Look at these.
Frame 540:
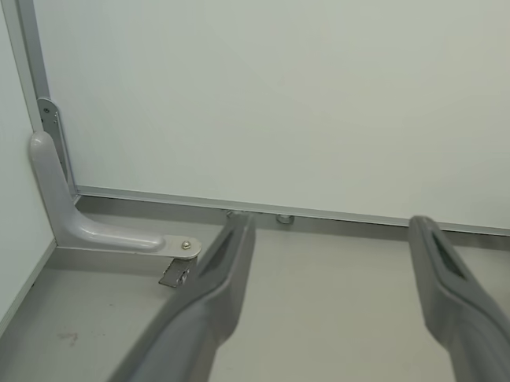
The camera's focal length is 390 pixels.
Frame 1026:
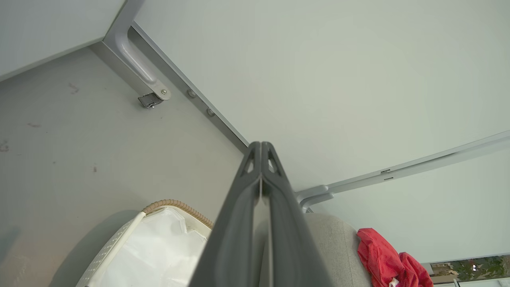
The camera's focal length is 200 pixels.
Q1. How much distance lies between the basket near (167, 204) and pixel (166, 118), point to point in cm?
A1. 33.9

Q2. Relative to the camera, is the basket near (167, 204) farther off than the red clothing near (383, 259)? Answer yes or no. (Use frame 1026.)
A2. no

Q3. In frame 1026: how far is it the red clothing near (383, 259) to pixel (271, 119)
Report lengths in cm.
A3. 52.3

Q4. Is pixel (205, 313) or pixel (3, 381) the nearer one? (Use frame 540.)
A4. pixel (205, 313)

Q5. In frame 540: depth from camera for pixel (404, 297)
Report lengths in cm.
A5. 68.4

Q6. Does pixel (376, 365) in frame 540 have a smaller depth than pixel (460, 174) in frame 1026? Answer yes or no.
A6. yes

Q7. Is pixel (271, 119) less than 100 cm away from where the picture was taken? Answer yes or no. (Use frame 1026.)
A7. yes

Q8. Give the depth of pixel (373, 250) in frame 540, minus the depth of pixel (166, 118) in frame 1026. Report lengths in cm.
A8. 16.0

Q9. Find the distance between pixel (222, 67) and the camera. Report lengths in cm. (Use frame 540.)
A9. 59.2

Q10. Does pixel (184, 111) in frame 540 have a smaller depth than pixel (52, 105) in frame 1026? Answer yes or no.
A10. no

